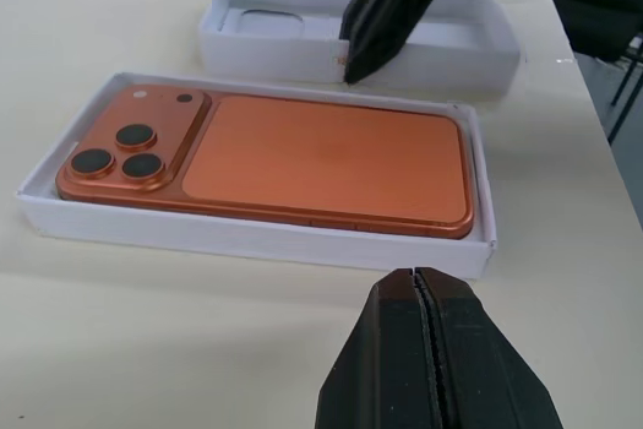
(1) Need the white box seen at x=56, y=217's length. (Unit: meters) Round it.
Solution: approx. 0.18 meters
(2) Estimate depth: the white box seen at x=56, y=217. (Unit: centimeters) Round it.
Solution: approx. 18 centimeters
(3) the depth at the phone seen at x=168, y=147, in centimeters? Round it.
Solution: approx. 19 centimeters
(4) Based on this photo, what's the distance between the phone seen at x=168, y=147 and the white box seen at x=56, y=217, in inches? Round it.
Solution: approx. 2 inches
